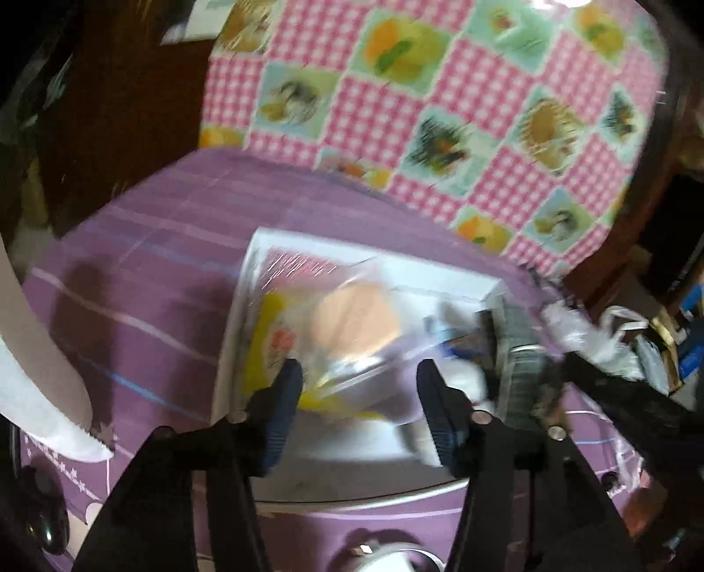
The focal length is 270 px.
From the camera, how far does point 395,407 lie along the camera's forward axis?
0.143 metres

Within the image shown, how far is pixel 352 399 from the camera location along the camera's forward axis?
5.38 inches

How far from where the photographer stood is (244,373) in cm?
13.8

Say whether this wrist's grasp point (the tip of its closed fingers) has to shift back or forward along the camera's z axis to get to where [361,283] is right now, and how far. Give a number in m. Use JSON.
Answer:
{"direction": "forward", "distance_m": 0.032}

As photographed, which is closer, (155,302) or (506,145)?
(155,302)

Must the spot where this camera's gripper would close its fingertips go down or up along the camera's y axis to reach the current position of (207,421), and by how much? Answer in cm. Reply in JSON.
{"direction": "down", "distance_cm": 4.0}

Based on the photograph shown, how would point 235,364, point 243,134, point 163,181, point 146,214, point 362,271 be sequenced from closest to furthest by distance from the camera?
point 235,364, point 362,271, point 146,214, point 163,181, point 243,134

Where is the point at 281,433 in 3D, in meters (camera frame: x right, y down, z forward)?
(-0.025, 0.046, 0.078)

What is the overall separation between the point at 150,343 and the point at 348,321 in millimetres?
141

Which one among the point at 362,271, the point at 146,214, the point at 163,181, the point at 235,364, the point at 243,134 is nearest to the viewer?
the point at 235,364

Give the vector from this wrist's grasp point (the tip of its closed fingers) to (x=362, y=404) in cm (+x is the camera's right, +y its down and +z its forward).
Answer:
(0.3, 2.4, 0.7)

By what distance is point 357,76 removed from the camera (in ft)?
0.942

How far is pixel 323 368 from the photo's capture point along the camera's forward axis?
0.139m

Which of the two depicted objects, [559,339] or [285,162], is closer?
[559,339]

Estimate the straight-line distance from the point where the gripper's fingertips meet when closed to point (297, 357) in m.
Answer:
0.035

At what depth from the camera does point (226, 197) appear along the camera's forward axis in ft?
0.985

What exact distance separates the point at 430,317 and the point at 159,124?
0.615 metres

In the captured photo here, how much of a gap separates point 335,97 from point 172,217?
0.275m

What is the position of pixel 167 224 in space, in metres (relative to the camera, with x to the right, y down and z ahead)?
(-0.207, -0.077, 0.232)

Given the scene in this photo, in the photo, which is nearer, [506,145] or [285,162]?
[506,145]

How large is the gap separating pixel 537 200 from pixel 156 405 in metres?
0.536

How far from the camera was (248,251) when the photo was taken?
18.4 centimetres

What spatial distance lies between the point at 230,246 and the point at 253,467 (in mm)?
224

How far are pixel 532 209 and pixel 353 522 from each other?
0.485 m

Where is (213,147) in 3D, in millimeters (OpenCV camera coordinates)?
(-257, -262, 375)

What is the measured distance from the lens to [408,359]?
5.69 inches

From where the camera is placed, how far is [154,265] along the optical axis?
191 millimetres
